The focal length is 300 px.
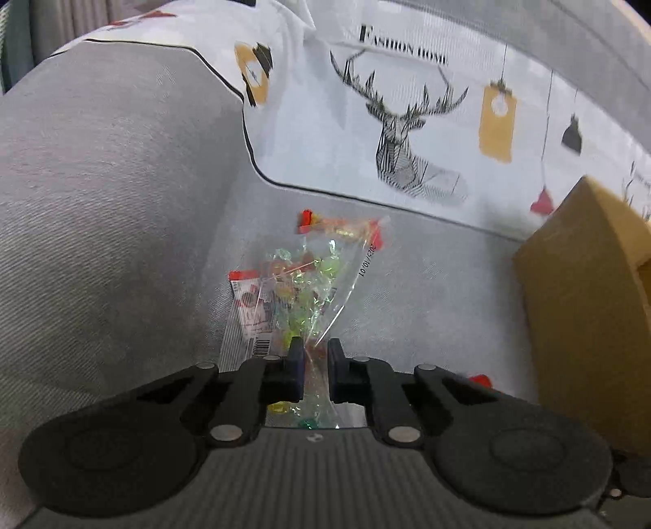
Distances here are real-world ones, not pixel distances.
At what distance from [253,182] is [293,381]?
0.679ft

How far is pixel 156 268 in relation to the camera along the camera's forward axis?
126 millimetres

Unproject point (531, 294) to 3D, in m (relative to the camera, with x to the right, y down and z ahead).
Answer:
(0.219, 0.023, 0.255)

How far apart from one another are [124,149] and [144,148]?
1.1cm

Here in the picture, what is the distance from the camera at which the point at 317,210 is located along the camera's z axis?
274mm

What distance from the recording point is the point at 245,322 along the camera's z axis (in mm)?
202

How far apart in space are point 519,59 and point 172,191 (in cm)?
49.1

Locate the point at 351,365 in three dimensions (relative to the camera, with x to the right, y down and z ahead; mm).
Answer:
(12, 34, 106)

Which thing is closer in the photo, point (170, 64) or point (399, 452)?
point (399, 452)

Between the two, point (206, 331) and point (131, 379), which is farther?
point (206, 331)

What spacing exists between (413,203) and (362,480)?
29.6 centimetres

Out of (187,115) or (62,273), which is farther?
(187,115)

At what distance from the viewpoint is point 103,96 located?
0.10 meters

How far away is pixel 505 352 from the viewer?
0.23 meters

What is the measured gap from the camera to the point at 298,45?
0.30 meters

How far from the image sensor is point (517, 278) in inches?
11.07

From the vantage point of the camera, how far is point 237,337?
19.7 cm

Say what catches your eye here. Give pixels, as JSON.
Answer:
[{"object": "clear candy bag", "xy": [303, 285]}]
